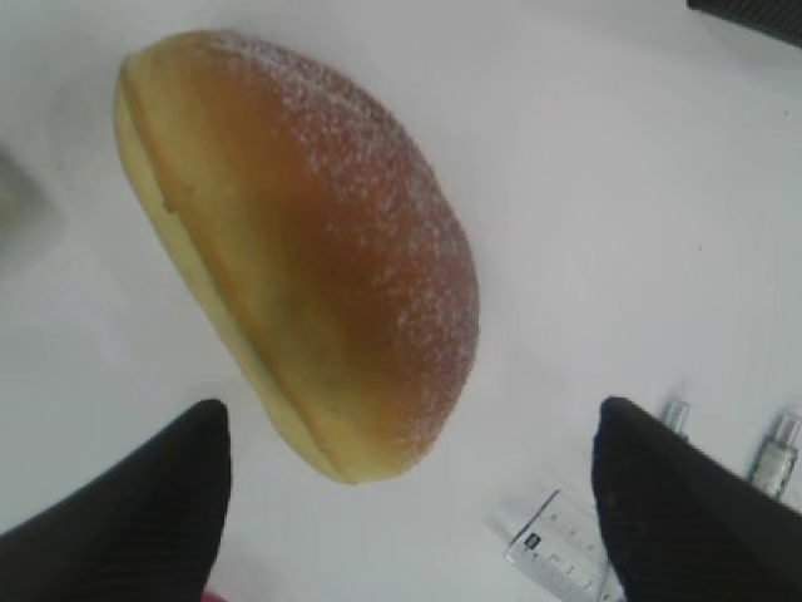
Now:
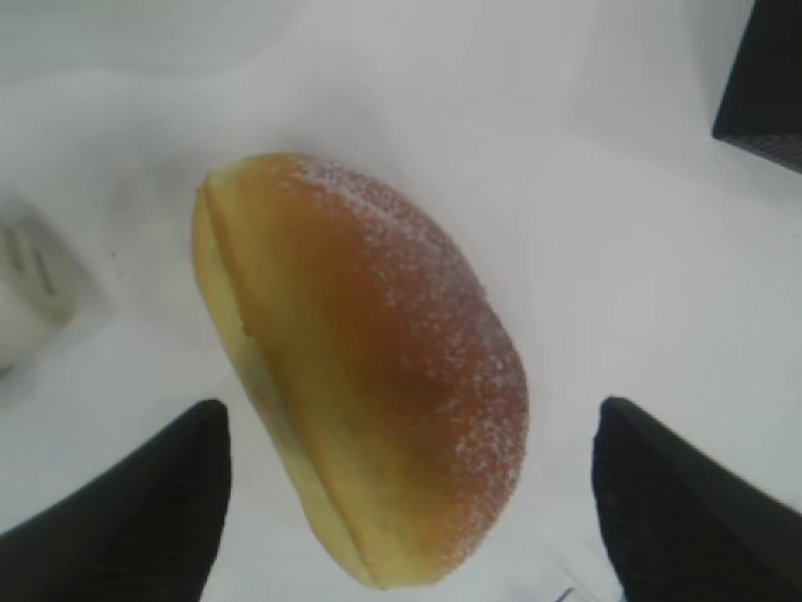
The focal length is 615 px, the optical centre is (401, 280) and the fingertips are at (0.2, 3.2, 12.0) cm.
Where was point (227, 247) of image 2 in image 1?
[142, 122]
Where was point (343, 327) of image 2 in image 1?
[265, 195]
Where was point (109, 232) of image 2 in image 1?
[51, 140]
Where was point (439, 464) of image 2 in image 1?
[381, 338]
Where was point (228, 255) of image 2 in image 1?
[144, 129]
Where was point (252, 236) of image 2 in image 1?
[166, 107]
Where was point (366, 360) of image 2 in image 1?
[292, 229]
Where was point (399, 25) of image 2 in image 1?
out of view
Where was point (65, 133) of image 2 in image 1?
out of view
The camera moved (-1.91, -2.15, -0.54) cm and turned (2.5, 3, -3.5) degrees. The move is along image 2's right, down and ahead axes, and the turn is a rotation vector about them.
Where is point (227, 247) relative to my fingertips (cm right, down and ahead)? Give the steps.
Match in image 1: (142, 122)
Lens distortion: small
Corrected for the turn = (142, 122) rotated by (-2.5, -3, 3.5) degrees = (116, 130)
Shift in y = 130 - 247 = -117 px
Pixels from centre = 130 - 280 = -150 px
Depth = (focal length · move down - pixels from centre · move ahead) / shift = (615 · (-2.15) - (-150) · (-0.54)) / (-117) = (-1322.25 - 81) / (-117) = -1403.25 / (-117) = 12.0 cm
Right of the camera = (x - centre x) · depth / focal length = (227 - 401) · 12.0 / 615 = -3.4 cm
Down from the camera = (y - centre y) · depth / focal length = (247 - 280) · 12.0 / 615 = -0.6 cm
Offset = (right, down, depth) - fingertips = (-3.4, -0.6, 12.0) - (0.2, 3.2, 12.0) = (-3.6, -3.8, 0.0) cm
Between the fingers? no
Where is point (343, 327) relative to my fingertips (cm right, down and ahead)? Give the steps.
Match in image 1: (265, 195)
Lens distortion: small
Corrected for the turn = (265, 195) rotated by (-2.5, -3, 3.5) degrees = (236, 212)
Shift in y = 212 - 327 = -115 px
Pixels from centre = 212 - 280 = -68 px
Depth = (focal length · move down - pixels from centre · move ahead) / shift = (615 · (-2.15) - (-68) · (-0.54)) / (-115) = (-1322.25 - 36.72) / (-115) = -1358.97 / (-115) = 11.8 cm
Right of the camera = (x - centre x) · depth / focal length = (343 - 401) · 11.8 / 615 = -1.1 cm
Down from the camera = (y - centre y) · depth / focal length = (327 - 280) · 11.8 / 615 = 0.9 cm
Offset = (right, down, depth) - fingertips = (-1.1, 0.9, 11.8) - (0.2, 3.2, 12.0) = (-1.3, -2.3, -0.2) cm
Between the fingers? no
